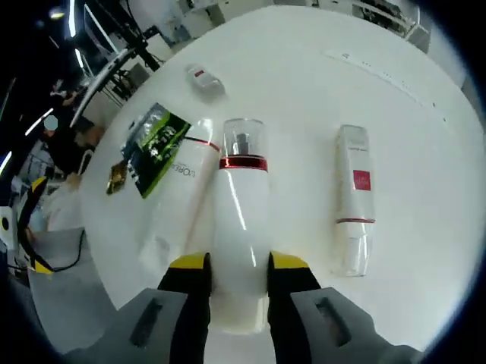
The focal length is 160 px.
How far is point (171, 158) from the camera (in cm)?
19.2
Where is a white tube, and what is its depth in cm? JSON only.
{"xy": [179, 191], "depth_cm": 14.7}
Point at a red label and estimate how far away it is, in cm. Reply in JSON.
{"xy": [361, 177], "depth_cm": 9.3}
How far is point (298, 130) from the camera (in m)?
0.151
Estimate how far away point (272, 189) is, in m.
0.141
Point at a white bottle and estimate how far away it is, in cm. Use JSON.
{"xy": [240, 253], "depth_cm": 9.3}
